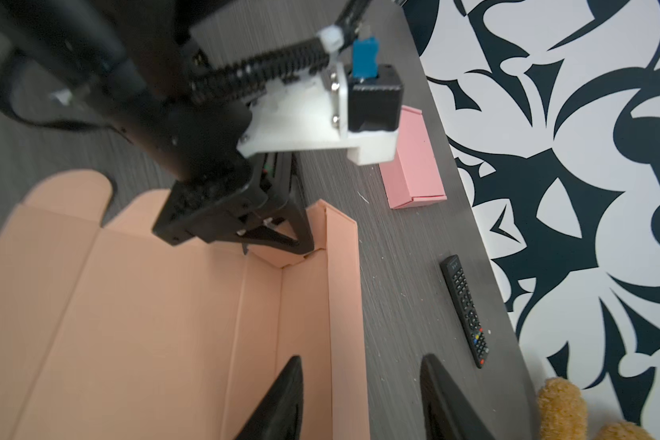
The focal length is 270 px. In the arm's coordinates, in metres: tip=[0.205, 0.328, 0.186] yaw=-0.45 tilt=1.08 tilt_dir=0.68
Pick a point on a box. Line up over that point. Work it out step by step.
Box: at (152, 336)
Where the gripper would land: (224, 361)
Error right in the picture ≈ -0.052 m
Error up in the picture ≈ 0.016 m
Picture right, in the arm's axes = (cos(yaw), sin(yaw)) = (cos(-0.45), sin(-0.45)) = (0.900, -0.435)
Picture up, in the arm's axes = (-sin(yaw), cos(yaw)) = (0.435, 0.900)
Move = error right × picture right + error up × picture up = -0.052 × (0.900, -0.435) + 0.016 × (0.435, 0.900) = (-0.040, 0.037) m
Goal = tip + move = (0.205, 0.328) + (-0.040, 0.037) = (0.165, 0.365) m
Length of the move = √((-0.040)² + 0.037²) = 0.054 m
Lined up before the move (within 0.02 m)? 0.054 ≥ 0.02, so no
